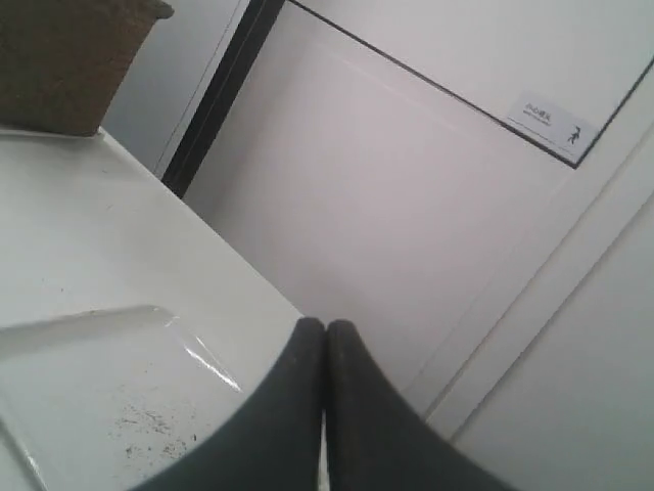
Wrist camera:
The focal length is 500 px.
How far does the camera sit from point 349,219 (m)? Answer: Roughly 1.142 m from the viewpoint.
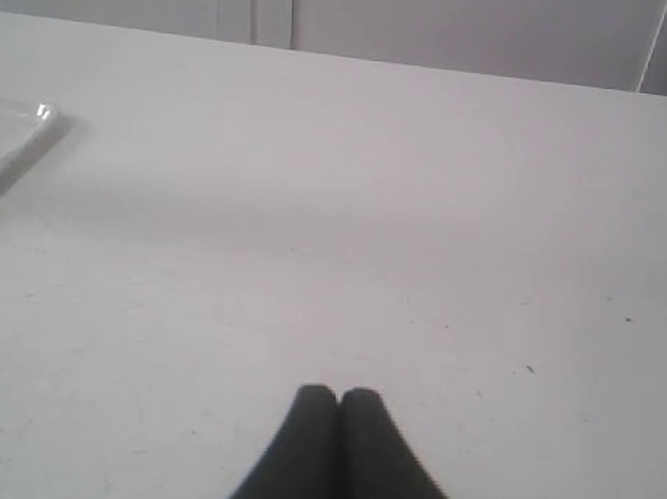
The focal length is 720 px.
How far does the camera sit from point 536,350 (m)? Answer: Roughly 0.376 m from the viewpoint.
